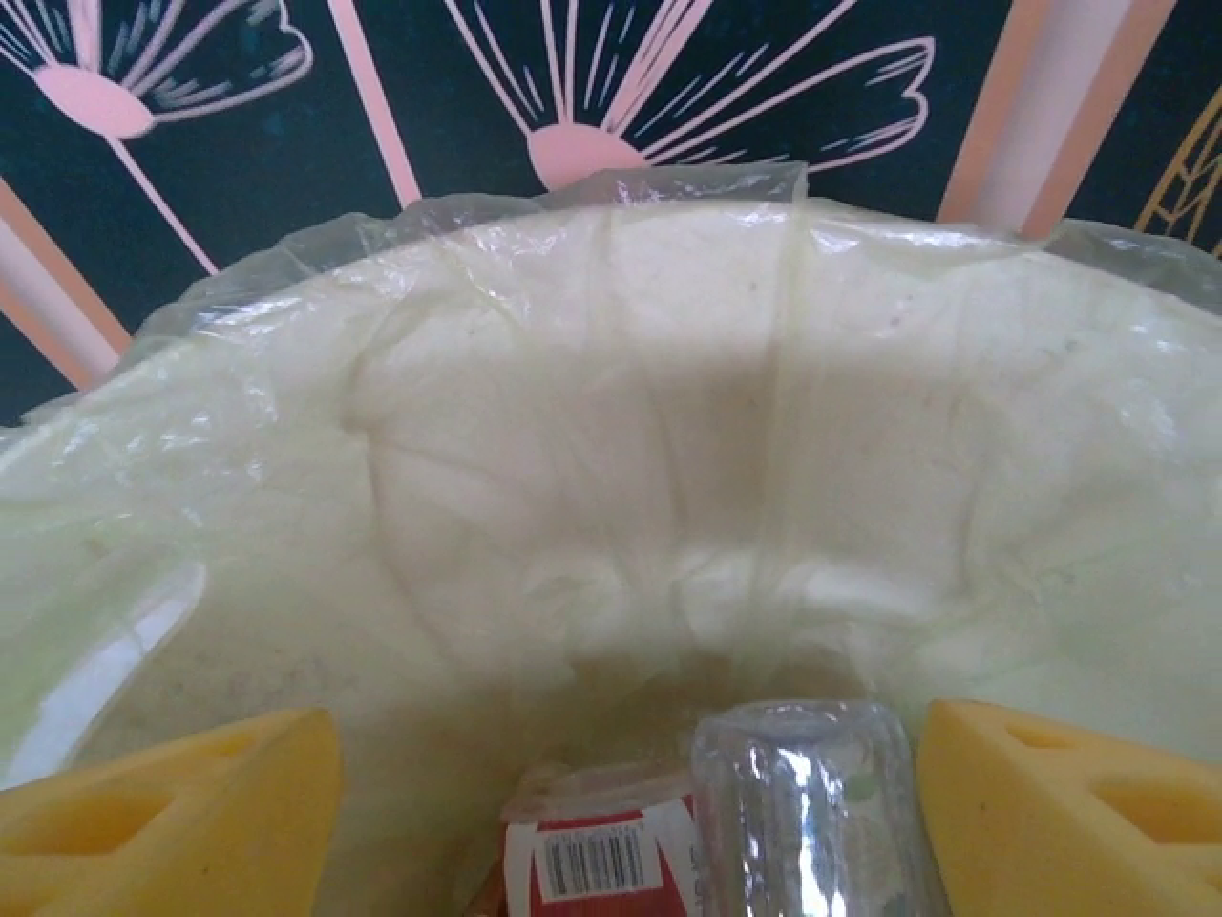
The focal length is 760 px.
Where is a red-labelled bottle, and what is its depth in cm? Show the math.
Location: (594, 862)
Endpoints: (505, 839), (697, 839)
Size in the image = 697 - 505 = 192 px
Physical size ≈ 5.7 cm
Distance from the camera = focal length × physical size / size in the image = 760 × 5.7 / 192 = 22.6 cm
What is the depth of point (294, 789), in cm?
8.2
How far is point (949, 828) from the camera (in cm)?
8.5
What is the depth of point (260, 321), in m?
0.133
